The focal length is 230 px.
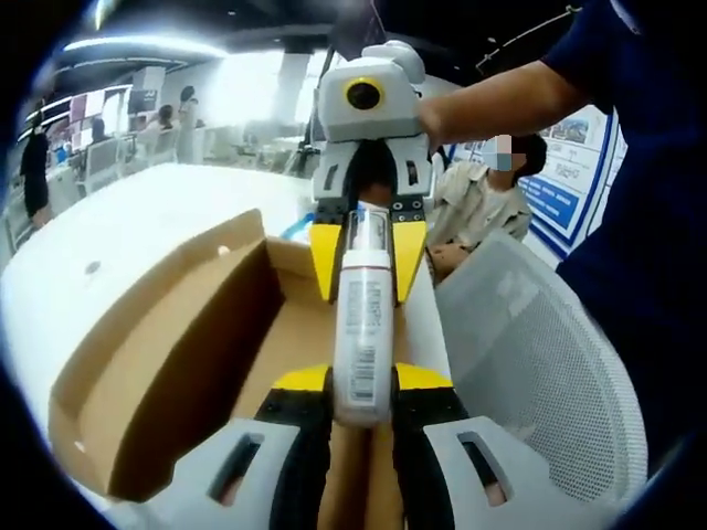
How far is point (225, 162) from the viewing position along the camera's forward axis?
3.43 meters

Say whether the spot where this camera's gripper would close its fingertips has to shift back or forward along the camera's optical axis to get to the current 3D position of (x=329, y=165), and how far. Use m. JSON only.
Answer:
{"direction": "forward", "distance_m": 0.040}

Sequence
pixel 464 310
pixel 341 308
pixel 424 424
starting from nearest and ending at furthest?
pixel 424 424, pixel 341 308, pixel 464 310

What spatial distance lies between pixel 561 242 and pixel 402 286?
1639 millimetres

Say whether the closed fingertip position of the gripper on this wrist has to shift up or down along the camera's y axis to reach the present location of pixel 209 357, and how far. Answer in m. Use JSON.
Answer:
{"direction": "down", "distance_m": 0.026}

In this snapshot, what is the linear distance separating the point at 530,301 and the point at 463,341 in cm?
11.4

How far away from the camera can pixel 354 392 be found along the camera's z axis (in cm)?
9.3

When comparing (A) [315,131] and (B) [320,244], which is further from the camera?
(A) [315,131]

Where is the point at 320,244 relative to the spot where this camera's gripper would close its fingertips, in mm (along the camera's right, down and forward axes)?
(-22, -61, 12)

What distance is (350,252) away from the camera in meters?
0.13

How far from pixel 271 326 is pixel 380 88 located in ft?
0.83

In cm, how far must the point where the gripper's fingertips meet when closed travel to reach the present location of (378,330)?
2.6

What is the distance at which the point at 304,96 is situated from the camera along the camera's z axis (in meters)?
3.72

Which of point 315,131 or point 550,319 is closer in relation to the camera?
point 550,319

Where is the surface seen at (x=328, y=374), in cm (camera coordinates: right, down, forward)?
(-1.6, 5.3, 10.1)

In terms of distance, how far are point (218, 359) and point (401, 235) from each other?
0.18 m

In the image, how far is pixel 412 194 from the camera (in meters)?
0.14

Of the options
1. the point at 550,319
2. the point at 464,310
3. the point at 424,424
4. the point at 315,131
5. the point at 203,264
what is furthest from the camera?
the point at 315,131

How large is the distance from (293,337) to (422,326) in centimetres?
17.6

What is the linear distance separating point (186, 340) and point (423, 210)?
0.18 meters

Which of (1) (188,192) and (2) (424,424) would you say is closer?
(2) (424,424)

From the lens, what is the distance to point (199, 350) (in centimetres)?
13.5

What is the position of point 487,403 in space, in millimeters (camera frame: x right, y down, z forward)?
(154, 172, 216)

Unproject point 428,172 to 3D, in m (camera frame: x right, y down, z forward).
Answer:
(0.045, -0.061, 0.146)

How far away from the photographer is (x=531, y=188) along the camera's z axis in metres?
1.51

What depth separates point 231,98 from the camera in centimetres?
320.4

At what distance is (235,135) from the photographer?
3.48m
